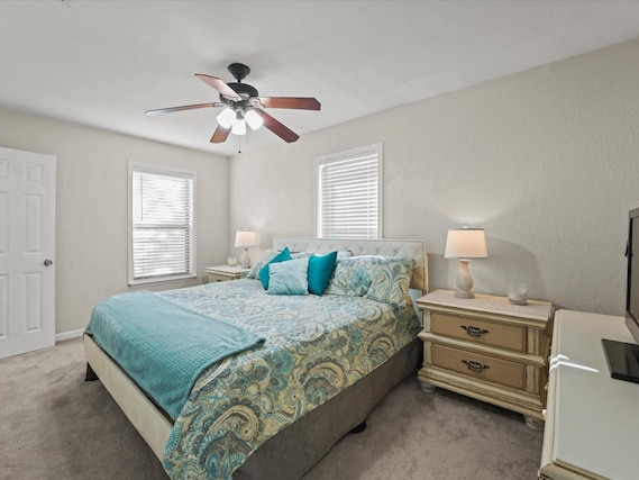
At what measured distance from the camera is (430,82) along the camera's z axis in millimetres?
2720

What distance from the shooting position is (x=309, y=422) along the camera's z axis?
166 centimetres

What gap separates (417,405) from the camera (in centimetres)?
232

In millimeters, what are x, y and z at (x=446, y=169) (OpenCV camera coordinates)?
(1191, -666, 2939)

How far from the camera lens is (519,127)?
101 inches

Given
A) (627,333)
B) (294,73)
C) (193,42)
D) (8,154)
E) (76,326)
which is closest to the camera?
(627,333)

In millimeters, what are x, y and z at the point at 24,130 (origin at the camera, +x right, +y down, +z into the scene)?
(-3197, -1179, 3288)

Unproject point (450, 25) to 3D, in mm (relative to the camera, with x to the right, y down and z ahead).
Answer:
(827, -1353, 1972)

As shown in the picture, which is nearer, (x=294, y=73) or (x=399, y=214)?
(x=294, y=73)

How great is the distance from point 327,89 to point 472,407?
2838 millimetres

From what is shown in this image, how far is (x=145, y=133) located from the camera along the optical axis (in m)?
3.93

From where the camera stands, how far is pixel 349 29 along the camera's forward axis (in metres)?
2.01

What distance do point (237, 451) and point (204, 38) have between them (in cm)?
240

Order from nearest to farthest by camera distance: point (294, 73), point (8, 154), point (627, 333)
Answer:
point (627, 333)
point (294, 73)
point (8, 154)

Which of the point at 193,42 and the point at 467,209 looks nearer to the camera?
the point at 193,42

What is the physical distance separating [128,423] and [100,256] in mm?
2550

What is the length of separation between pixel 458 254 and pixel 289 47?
78.9 inches

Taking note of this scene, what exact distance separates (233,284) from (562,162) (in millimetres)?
3096

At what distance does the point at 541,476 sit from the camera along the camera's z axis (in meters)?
0.73

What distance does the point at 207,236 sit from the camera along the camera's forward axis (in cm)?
499

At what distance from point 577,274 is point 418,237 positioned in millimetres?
1248

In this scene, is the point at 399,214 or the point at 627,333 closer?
the point at 627,333

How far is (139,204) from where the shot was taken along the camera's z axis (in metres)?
4.22
